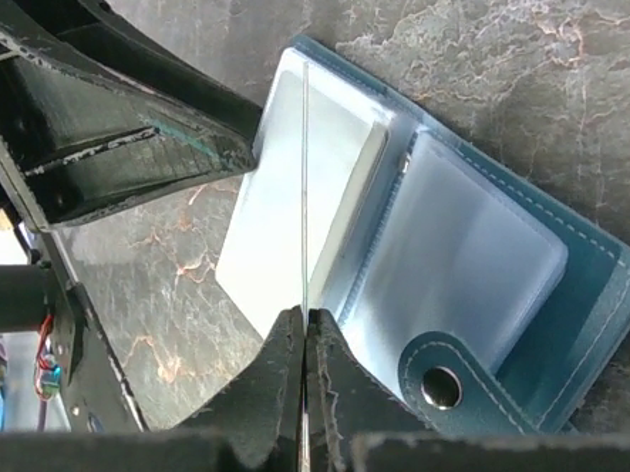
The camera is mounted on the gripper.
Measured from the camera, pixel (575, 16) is 0.139 metres away.
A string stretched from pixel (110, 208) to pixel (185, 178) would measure 0.030 metres.
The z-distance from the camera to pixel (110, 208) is 0.225 metres.
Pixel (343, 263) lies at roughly 0.190 metres from the camera.
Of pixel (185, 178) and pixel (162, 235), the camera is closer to pixel (185, 178).
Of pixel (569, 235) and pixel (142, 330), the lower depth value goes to pixel (569, 235).
